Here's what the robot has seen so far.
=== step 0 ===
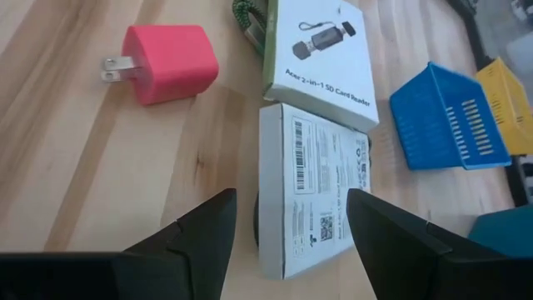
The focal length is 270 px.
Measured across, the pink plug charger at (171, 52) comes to six centimetres.
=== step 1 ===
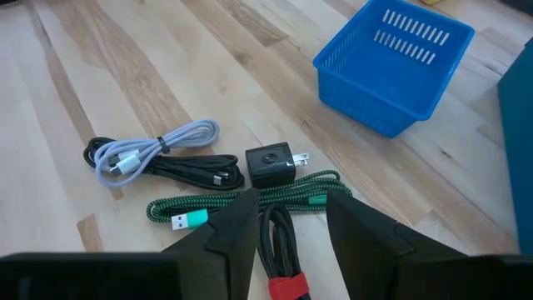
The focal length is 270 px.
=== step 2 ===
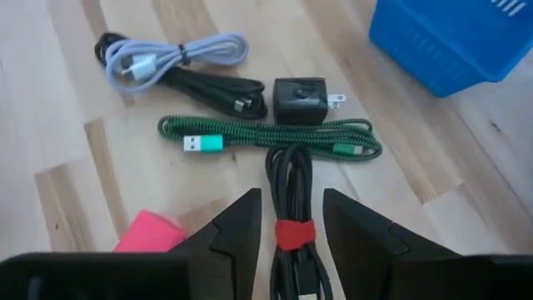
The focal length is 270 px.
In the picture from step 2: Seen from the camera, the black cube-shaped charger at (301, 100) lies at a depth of twenty centimetres.
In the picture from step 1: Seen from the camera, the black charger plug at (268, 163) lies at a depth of twenty-three centimetres.
